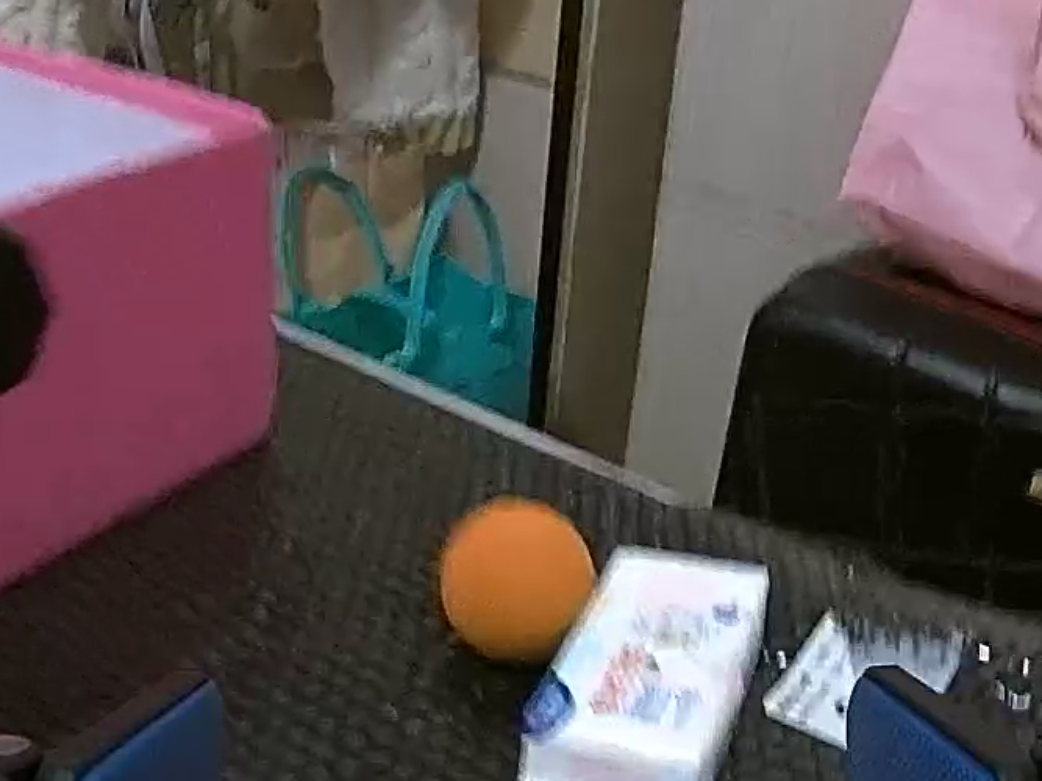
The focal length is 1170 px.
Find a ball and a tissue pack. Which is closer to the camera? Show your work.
Ball: at (516, 580), depth ≈ 29.1 cm
Tissue pack: at (653, 692), depth ≈ 26.4 cm
Compare the depths: 26.4 < 29.1
Answer: tissue pack
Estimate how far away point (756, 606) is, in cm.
29.5
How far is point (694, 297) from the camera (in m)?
1.16
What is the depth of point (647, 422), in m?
1.25
